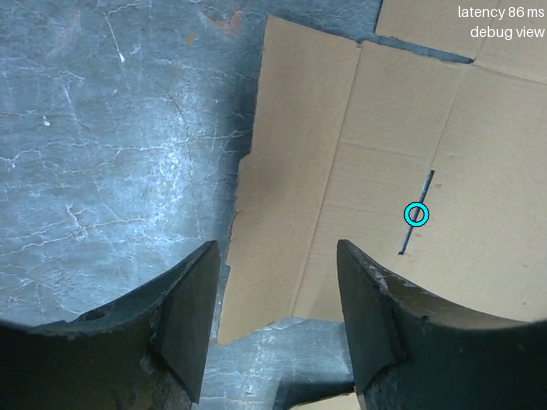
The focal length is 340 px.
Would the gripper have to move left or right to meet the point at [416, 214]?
right
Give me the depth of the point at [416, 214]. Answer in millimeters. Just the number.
212
